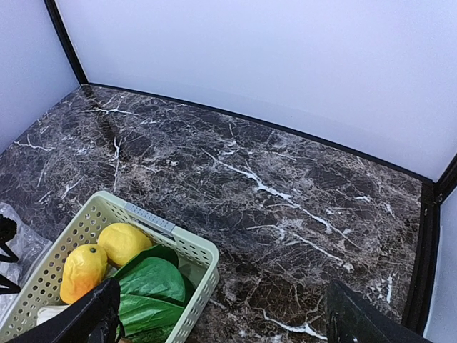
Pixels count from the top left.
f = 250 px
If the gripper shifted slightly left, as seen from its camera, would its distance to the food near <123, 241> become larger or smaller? smaller
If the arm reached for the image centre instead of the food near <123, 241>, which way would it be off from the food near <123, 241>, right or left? right
